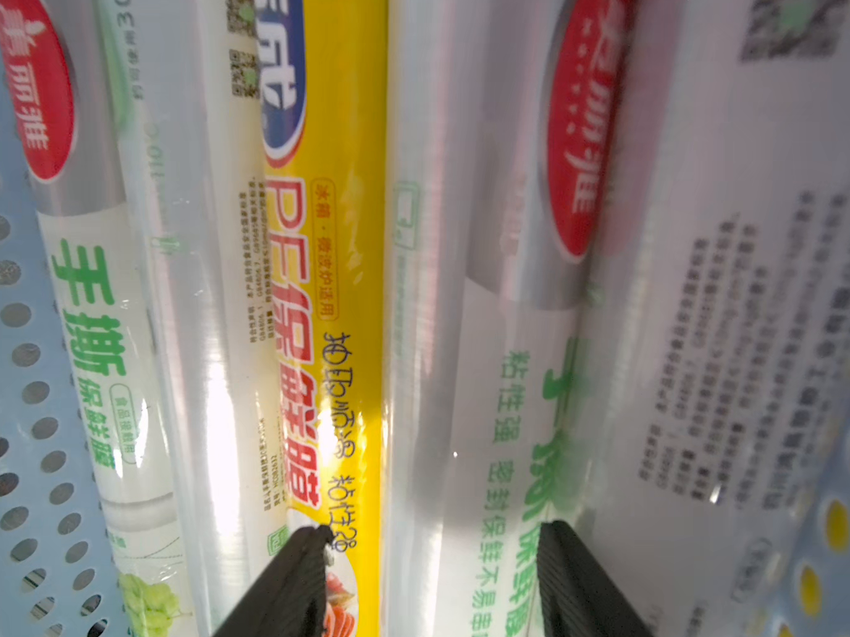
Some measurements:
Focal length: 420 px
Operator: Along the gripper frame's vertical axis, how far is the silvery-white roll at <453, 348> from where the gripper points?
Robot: It's 1.8 in up in the gripper's frame.
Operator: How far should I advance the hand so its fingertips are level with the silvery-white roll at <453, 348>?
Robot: 0.5 in along the approach axis.
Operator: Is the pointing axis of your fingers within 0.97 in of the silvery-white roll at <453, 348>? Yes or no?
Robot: no
